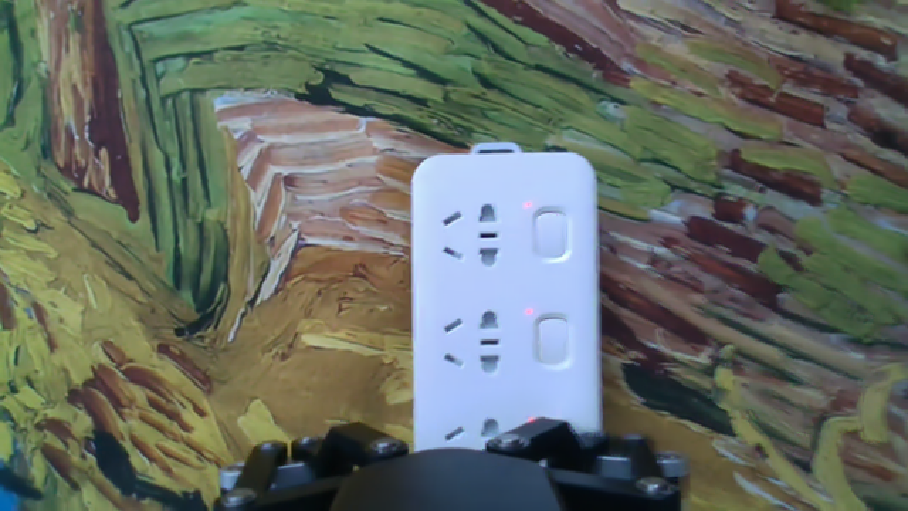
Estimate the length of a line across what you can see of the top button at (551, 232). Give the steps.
Real span: about 1.8 cm
Edge pixels: (551, 212), (551, 257)
Span in pixels = 257 - 212 = 45 px
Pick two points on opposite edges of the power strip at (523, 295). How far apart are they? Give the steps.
Real span: about 7.0 cm
Edge pixels: (414, 297), (598, 294)
Span in pixels = sqrt((598 - 414)^2 + (297 - 294)^2) = 184 px
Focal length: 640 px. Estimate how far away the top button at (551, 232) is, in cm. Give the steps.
Distance = focal length * real span / span in pixels = 640 * 1.8 / 45 = 25.6 cm
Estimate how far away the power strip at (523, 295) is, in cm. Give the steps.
Distance = focal length * real span / span in pixels = 640 * 7.0 / 184 = 24.3 cm
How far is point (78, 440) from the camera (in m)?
0.28
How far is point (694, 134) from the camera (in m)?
0.29
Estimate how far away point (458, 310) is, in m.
0.24
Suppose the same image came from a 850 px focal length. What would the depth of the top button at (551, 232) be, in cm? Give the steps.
Distance = focal length * real span / span in pixels = 850 * 1.8 / 45 = 34.0 cm
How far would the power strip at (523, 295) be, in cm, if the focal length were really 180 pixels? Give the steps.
Distance = focal length * real span / span in pixels = 180 * 7.0 / 184 = 6.8 cm
